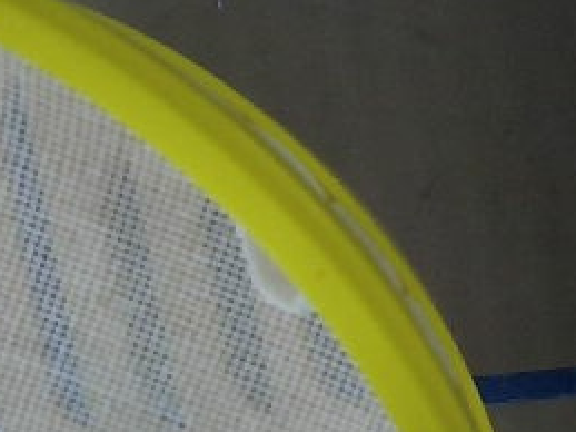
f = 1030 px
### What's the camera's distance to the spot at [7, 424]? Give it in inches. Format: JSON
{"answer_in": 6.1}

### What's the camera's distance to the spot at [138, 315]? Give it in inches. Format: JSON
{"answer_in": 5.8}

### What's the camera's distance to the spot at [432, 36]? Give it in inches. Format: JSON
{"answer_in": 12.6}

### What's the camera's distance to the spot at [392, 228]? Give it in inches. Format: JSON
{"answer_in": 12.9}

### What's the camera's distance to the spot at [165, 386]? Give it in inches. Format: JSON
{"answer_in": 5.9}

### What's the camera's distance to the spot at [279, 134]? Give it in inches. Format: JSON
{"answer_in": 5.0}

